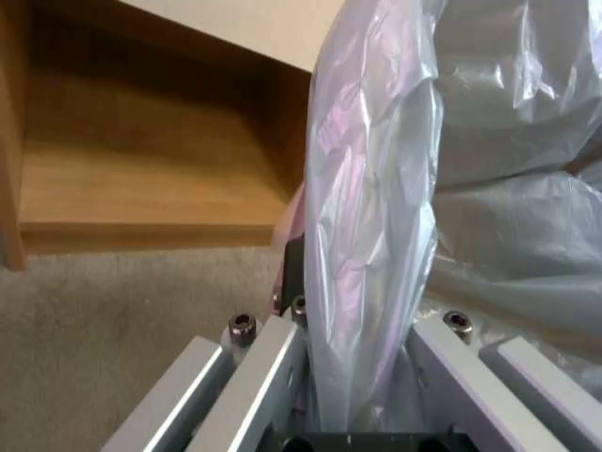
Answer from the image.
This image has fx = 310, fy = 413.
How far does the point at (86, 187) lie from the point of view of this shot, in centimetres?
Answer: About 37.5 centimetres.
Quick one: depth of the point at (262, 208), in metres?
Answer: About 0.510 metres.
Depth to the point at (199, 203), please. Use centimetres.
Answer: About 45.1 centimetres.
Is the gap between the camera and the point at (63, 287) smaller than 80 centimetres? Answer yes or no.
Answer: Yes.
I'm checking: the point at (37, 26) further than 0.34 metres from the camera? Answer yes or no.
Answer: Yes.
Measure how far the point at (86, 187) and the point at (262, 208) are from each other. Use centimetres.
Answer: About 24.1 centimetres.
